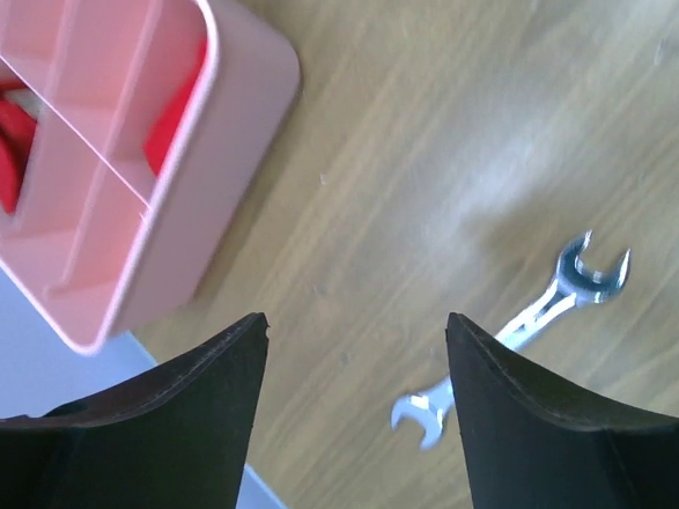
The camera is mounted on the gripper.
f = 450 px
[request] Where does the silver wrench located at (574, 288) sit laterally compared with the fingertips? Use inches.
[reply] 4.3 in to the right
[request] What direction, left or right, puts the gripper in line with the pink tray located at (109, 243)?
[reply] left
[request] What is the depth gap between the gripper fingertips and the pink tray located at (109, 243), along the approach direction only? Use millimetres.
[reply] 135 mm
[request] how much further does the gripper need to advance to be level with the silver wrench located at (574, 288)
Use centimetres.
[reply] 5.8 cm
